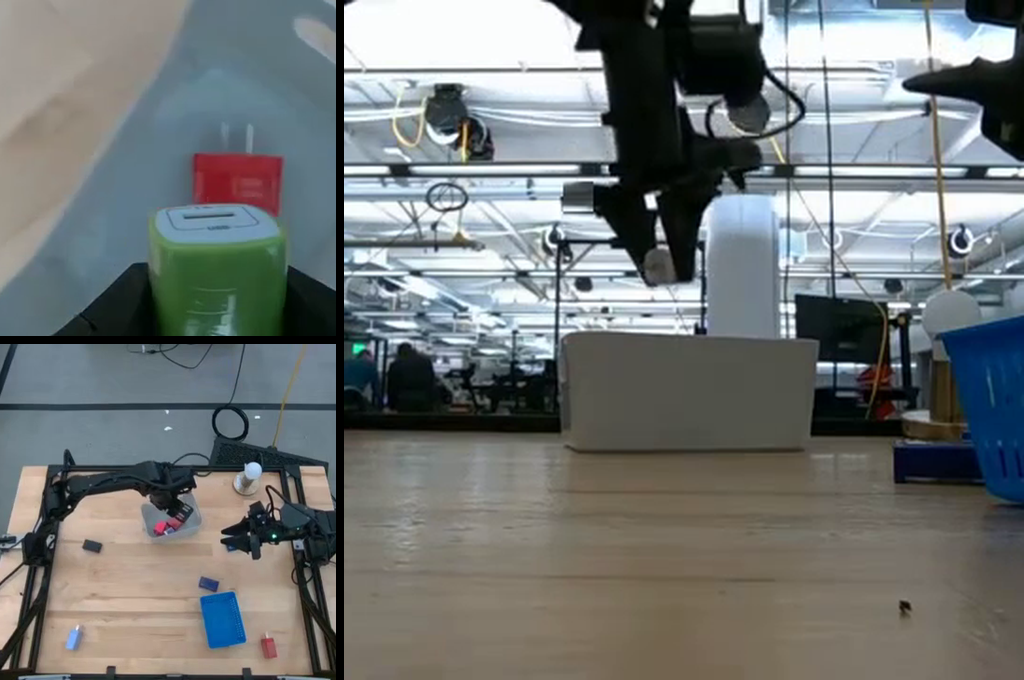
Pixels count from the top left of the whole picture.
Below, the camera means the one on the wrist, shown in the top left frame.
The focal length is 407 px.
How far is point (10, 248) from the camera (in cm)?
24.1
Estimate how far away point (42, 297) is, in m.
0.225
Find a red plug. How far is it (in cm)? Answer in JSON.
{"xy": [236, 178], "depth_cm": 20.9}
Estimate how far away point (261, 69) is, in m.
0.225
